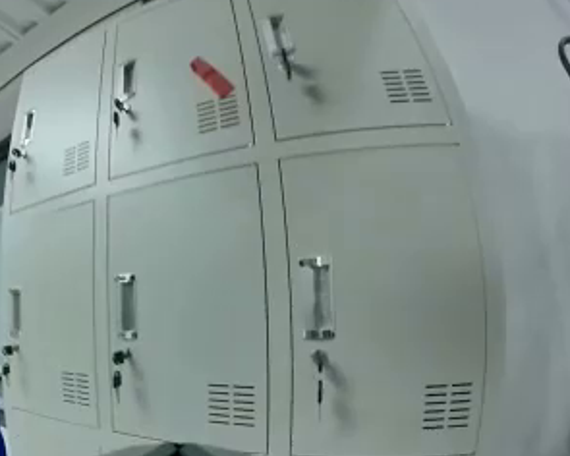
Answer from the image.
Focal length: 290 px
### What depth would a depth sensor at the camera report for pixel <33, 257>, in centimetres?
42.3 centimetres

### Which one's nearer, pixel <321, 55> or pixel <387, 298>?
pixel <387, 298>

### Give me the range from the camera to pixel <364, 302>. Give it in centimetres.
37.6 centimetres

